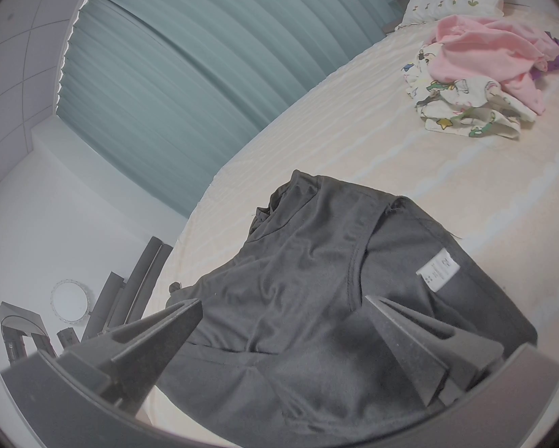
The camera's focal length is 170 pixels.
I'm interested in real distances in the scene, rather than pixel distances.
[INFO] point-to-point distance the spot at pixel (x=185, y=192)–the spot at pixel (x=258, y=277): 83.4 in
[INFO] the spot at pixel (x=305, y=221) range from camera: 9.2 in
[INFO] the spot at pixel (x=380, y=231) depth from viewpoint: 6.0 in
